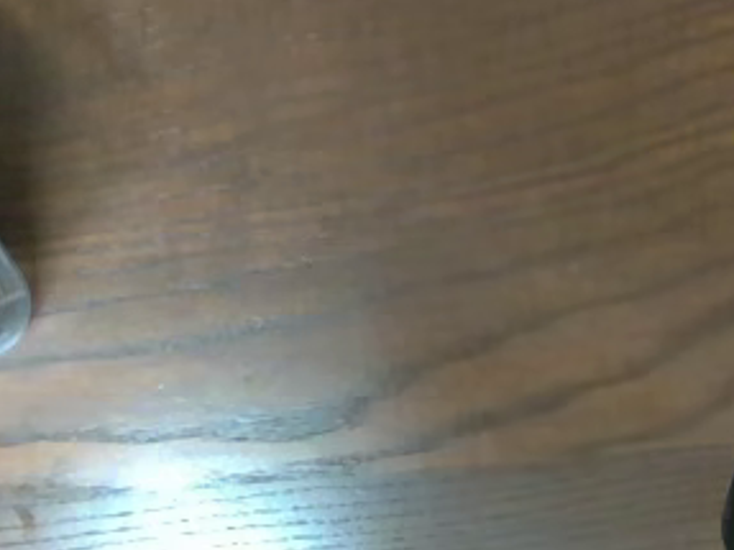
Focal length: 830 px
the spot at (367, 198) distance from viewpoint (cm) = 26.1
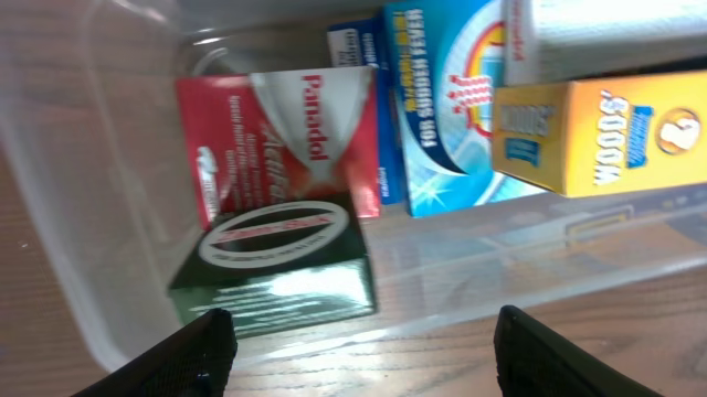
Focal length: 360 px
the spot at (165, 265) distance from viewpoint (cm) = 20.1
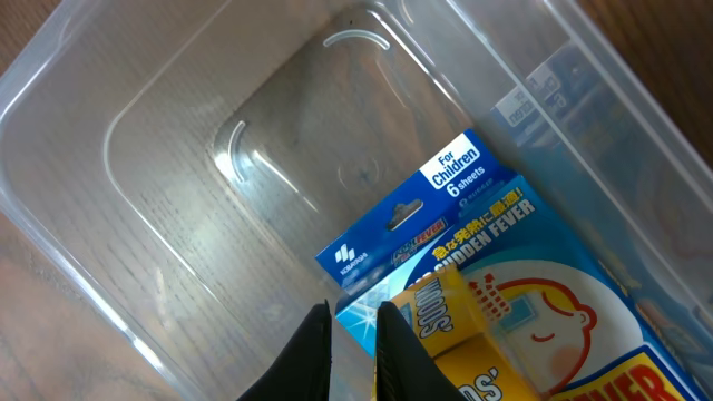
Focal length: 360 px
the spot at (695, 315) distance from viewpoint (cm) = 18.1
